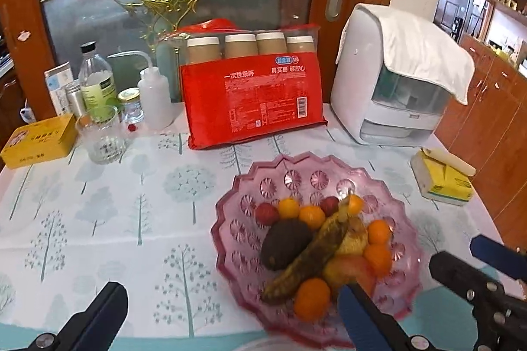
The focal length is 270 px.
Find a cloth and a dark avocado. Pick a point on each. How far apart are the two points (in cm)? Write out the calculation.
Cloth: at (426, 46), depth: about 31.6 cm
Dark avocado: at (285, 243), depth: about 30.9 cm
Gap across the image: about 45.2 cm
Depth gap = 31.6 - 30.9 = 0.7 cm
Total distance = sqrt(gap across the image^2 + depth gap^2) = sqrt(45.2^2 + 0.7^2) = 45.2 cm
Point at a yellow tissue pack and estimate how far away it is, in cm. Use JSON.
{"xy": [443, 177], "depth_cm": 39.9}
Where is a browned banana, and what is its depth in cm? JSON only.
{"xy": [313, 253], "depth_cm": 29.2}
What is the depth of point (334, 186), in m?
0.387
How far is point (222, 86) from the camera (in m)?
0.410
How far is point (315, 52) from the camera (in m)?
0.435
